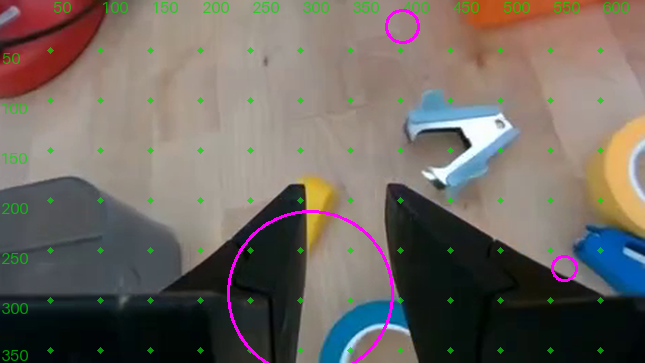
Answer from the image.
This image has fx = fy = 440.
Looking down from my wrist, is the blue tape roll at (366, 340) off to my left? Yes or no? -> No
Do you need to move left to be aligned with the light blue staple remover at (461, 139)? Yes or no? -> No
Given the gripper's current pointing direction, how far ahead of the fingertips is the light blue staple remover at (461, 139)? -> 12.4 centimeters forward.
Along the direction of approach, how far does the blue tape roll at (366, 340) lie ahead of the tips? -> Around 6.8 centimeters forward.
